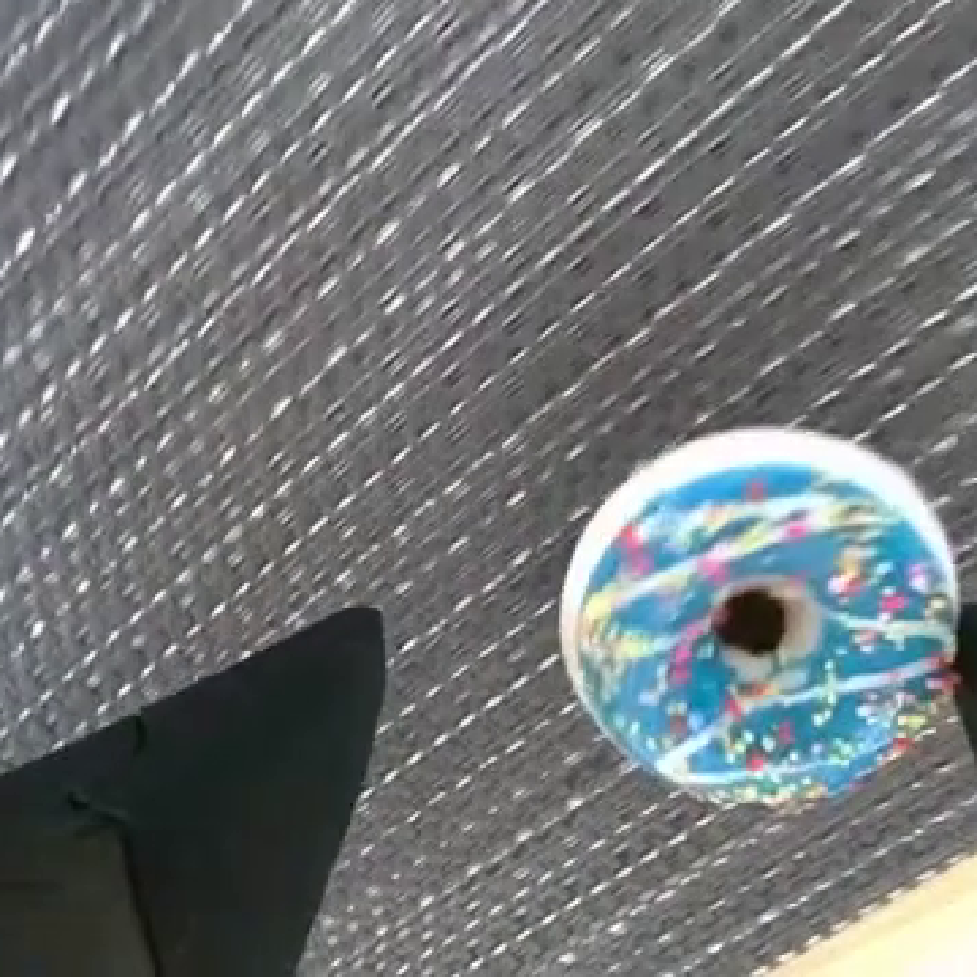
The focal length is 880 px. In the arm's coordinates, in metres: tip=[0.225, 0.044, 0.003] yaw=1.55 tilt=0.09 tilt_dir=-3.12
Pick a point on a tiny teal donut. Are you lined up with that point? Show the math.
Tiny teal donut: pixel (761, 579)
Where the gripper would land: (677, 651)
Offset right in the picture ≈ 0.009 m
Offset up in the picture ≈ 0.012 m
Picture right, in the arm's axes = (cos(yaw), sin(yaw)) = (cos(1.55), sin(1.55)) = (0.021, 1.000)
Picture up, in the arm's axes = (-sin(yaw), cos(yaw)) = (-1.000, 0.021)
Move = offset right * picture right + offset up * picture up = 0.009 * (0.021, 1.000) + 0.012 * (-1.000, 0.021) = (-0.012, 0.009) m
Target = tip + move = (0.225, 0.044) + (-0.012, 0.009) = (0.213, 0.053) m
Length of the move = sqrt((-0.012)^2 + 0.009^2) = 0.015 m
Lined up (within 0.02 m)? 0.015 < 0.02, so yes
